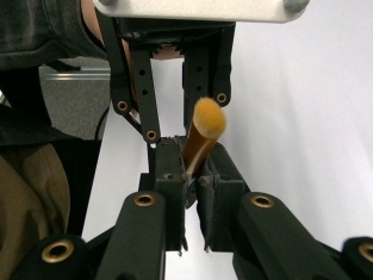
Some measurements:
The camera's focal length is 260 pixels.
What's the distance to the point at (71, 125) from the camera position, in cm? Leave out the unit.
115.9
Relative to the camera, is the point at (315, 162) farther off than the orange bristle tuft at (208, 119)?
Yes
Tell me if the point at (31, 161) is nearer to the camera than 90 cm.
Yes
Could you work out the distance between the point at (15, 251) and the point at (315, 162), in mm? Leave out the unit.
353
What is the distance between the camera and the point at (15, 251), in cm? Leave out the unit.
29.0
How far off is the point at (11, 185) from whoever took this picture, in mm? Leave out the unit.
321
